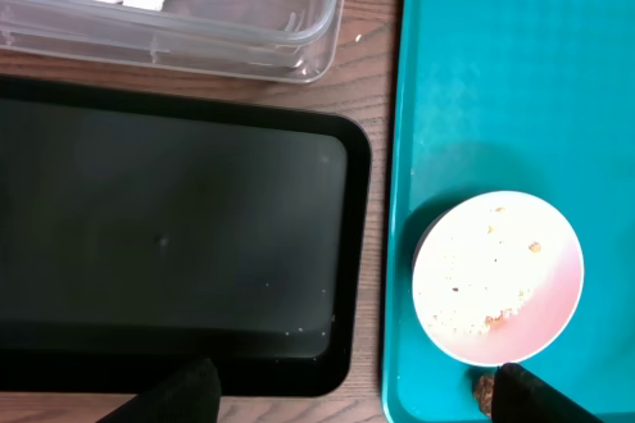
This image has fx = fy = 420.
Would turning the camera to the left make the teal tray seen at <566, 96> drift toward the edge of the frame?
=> yes
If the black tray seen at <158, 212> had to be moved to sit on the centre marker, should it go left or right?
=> right
